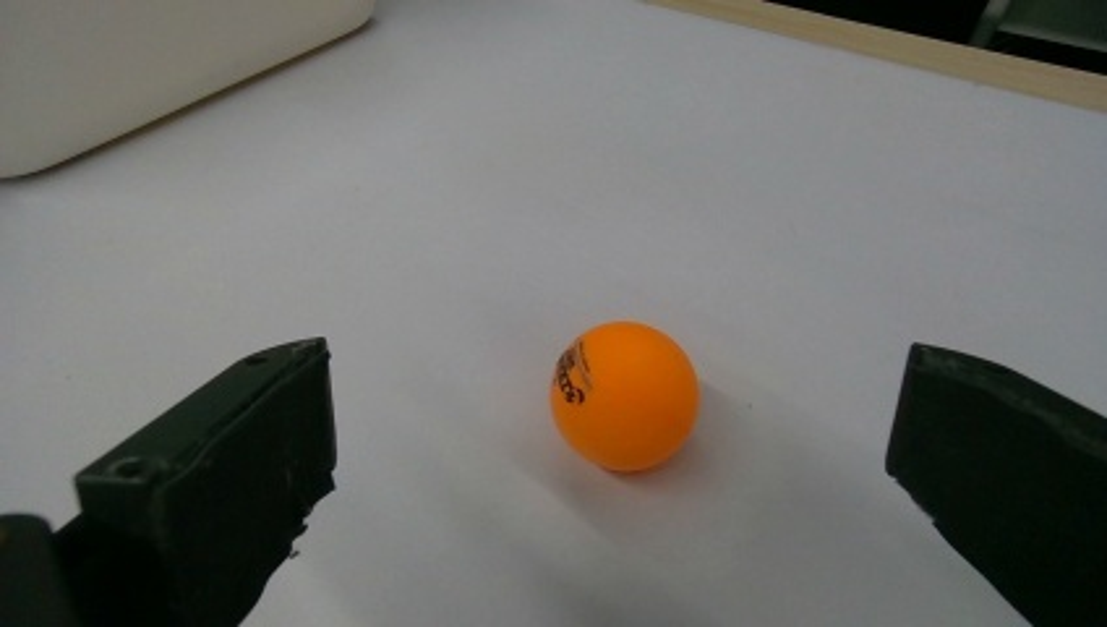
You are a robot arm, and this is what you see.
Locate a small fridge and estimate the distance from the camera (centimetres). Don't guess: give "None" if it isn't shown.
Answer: None
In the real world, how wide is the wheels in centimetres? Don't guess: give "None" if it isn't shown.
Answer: None
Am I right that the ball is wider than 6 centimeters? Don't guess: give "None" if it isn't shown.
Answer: no
